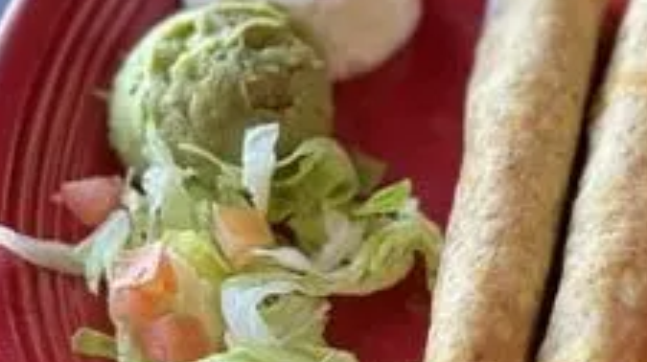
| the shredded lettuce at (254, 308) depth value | 66.3 cm. |
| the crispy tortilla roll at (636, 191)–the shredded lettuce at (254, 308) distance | 8.8 cm. |
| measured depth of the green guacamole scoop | 69.6 cm. |
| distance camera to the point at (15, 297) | 67.5 cm. |
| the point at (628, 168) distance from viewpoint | 68.1 cm. |
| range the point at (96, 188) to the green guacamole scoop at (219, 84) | 3.8 cm. |
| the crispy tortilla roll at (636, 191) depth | 67.5 cm. |
